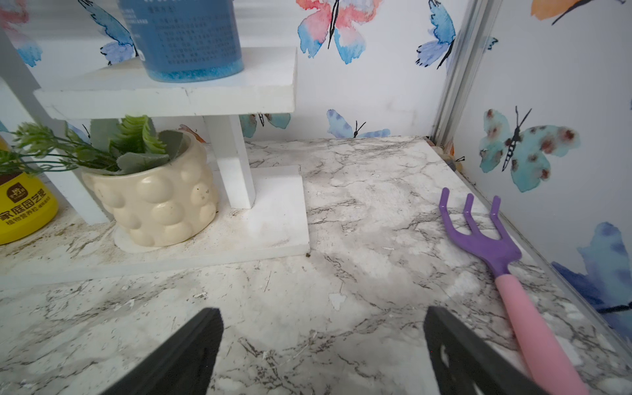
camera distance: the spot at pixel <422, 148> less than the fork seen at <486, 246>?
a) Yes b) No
b
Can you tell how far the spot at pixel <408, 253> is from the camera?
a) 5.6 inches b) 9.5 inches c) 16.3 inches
b
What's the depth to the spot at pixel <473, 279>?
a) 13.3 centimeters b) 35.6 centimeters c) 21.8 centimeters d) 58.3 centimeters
c
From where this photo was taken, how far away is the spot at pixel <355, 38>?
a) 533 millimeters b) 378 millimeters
b
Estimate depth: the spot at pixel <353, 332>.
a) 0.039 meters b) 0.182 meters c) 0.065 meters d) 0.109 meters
b
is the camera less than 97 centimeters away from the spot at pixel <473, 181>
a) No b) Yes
b
